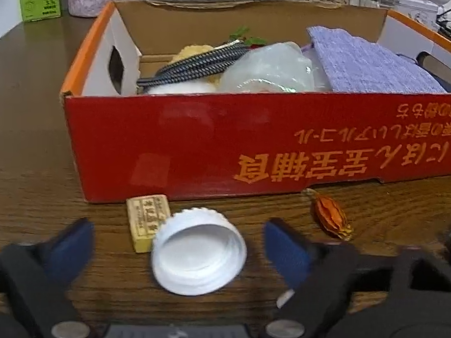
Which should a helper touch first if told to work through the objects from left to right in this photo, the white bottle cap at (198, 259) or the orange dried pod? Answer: the white bottle cap
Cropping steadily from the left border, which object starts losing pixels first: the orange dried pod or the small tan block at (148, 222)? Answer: the small tan block
